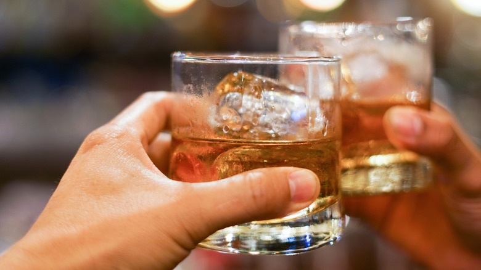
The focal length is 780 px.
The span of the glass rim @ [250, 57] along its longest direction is 81 mm.
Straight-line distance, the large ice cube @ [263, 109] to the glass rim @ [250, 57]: 26 mm.
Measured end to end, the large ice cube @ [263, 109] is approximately 54 mm.
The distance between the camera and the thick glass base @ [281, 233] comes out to 373 mm.
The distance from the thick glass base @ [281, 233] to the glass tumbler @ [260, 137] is 47 mm.
